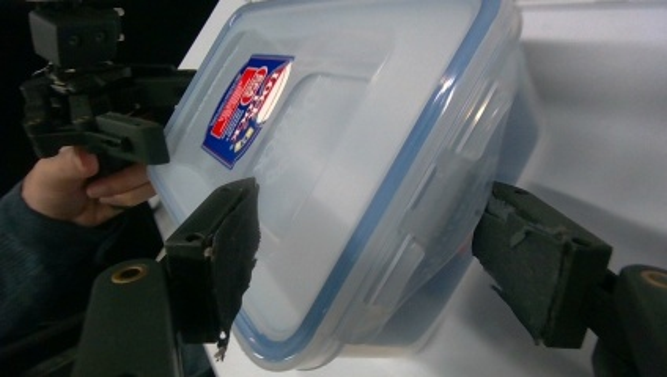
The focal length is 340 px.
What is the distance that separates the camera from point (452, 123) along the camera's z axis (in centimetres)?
8.6

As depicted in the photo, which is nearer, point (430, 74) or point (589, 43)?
point (430, 74)

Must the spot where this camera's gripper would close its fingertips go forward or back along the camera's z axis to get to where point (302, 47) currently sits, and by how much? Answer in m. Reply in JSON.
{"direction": "forward", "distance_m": 0.026}

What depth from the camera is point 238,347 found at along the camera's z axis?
0.201m

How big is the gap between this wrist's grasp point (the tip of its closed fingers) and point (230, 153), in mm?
63

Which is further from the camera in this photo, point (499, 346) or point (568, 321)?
point (499, 346)

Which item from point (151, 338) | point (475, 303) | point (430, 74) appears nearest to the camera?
point (151, 338)

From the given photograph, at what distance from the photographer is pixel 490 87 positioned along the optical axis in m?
0.088

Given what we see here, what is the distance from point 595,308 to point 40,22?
12.04 inches

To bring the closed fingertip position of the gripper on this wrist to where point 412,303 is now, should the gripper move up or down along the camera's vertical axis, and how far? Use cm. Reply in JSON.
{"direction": "down", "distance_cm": 4.1}

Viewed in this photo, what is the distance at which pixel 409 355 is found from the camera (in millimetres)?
134

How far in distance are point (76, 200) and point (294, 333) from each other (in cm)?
25.8

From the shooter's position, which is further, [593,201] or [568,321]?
[593,201]

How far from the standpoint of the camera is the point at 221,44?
21.0 cm

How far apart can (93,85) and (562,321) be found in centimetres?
28.1

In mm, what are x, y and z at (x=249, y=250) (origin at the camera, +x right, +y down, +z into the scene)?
(-21, 16, 86)

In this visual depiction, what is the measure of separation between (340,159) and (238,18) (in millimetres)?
159

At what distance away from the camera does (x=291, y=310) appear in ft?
0.298

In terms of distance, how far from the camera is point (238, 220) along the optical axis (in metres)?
0.079

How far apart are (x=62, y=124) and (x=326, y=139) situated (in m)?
0.194

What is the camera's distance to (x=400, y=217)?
0.086 metres

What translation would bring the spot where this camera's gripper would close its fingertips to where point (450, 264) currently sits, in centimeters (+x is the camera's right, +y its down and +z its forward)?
(3.8, 2.4, 2.3)

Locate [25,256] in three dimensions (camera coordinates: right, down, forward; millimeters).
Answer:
(-258, 58, 285)

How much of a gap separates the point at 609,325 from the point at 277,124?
4.23 inches

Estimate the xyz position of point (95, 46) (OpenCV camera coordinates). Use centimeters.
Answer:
(-16.8, -10.0, 23.9)

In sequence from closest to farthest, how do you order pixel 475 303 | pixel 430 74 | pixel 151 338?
1. pixel 151 338
2. pixel 430 74
3. pixel 475 303

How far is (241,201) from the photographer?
83 mm
